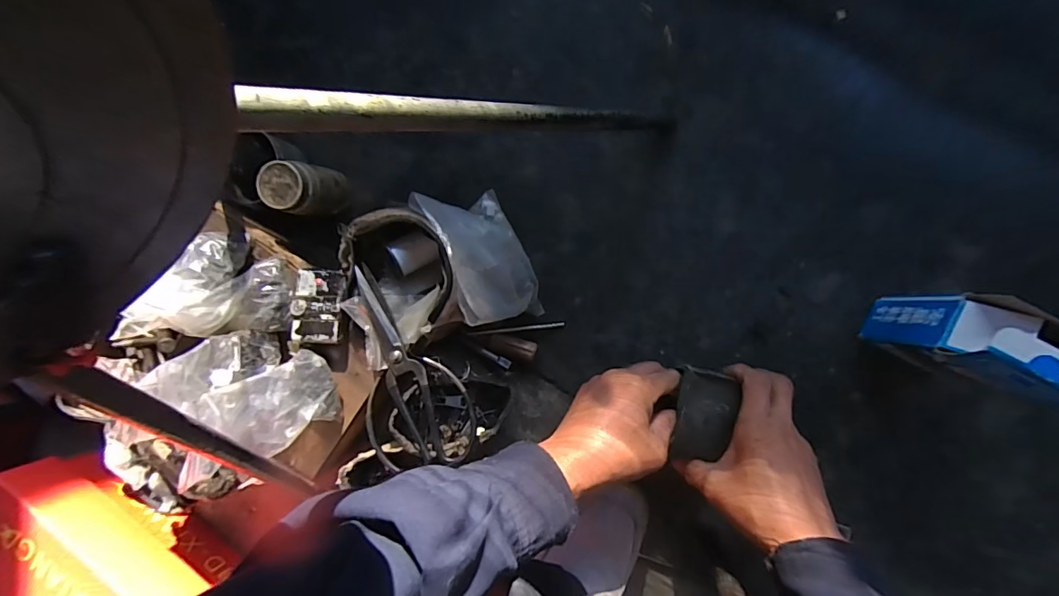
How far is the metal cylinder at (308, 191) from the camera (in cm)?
50.9
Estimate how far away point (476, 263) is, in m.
0.455
